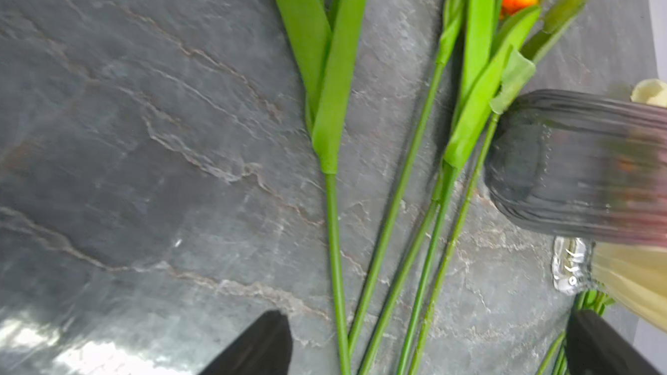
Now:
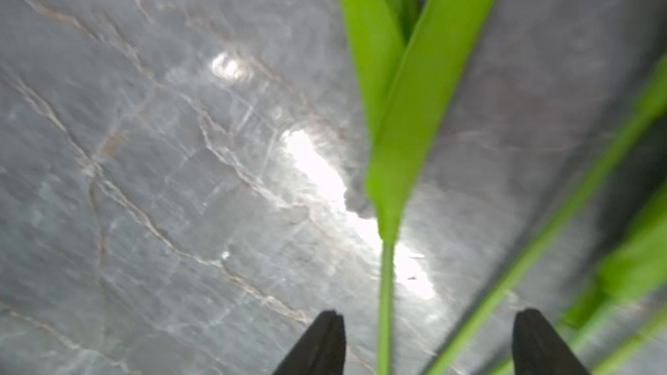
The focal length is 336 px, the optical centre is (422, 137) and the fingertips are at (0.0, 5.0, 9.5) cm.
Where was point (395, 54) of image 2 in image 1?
[328, 34]
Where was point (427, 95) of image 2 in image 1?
[347, 60]
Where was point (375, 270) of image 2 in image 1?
[316, 216]
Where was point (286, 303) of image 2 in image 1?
[241, 280]
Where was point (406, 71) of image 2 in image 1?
[336, 45]
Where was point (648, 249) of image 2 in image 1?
[460, 133]
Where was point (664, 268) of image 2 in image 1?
[466, 147]
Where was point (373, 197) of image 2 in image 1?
[315, 149]
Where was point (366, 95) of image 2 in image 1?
[306, 68]
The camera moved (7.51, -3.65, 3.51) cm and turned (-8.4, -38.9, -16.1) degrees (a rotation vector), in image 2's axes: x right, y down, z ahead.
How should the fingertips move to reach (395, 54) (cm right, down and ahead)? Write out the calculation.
Match in image 1: (328, 34)
Lens distortion: small
Corrected for the turn = (328, 34) rotated by (8.4, 38.9, 16.1) degrees = (613, -25)
Disparity in x = 613 - 395 = 218 px
Pixels from centre = 613 - 422 = 191 px
Depth = (focal length * move right - pixels from centre * move ahead) / disparity = (336 * 7.51 - 191 * 3.51) / 218 = (2523.36 - 670.41) / 218 = 1852.95 / 218 = 8.5 cm
Right of the camera = (x - centre x) * depth / focal length = (395 - 422) * 8.5 / 336 = -0.7 cm
Down from the camera = (y - centre y) * depth / focal length = (54 - 137) * 8.5 / 336 = -2.1 cm
From the fingertips = (right, down, depth) - fingertips = (-0.7, -2.1, 8.5) - (0.0, 5.0, 9.5) = (-0.7, -7.1, -1.0) cm
Is that point where the fingertips would close? no
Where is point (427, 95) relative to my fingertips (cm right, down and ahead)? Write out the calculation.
Match in image 1: (347, 60)
Lens distortion: small
Corrected for the turn = (347, 60) rotated by (8.4, 38.9, 16.1) degrees = (627, 8)
Disparity in x = 627 - 427 = 200 px
Pixels from centre = 627 - 422 = 205 px
Depth = (focal length * move right - pixels from centre * move ahead) / disparity = (336 * 7.51 - 205 * 3.51) / 200 = (2523.36 - 719.55) / 200 = 1803.81 / 200 = 9.0 cm
Right of the camera = (x - centre x) * depth / focal length = (427 - 422) * 9.0 / 336 = 0.1 cm
Down from the camera = (y - centre y) * depth / focal length = (95 - 137) * 9.0 / 336 = -1.1 cm
From the fingertips = (right, down, depth) - fingertips = (0.1, -1.1, 9.0) - (0.0, 5.0, 9.5) = (0.1, -6.1, -0.5) cm
Is that point where the fingertips would close? no
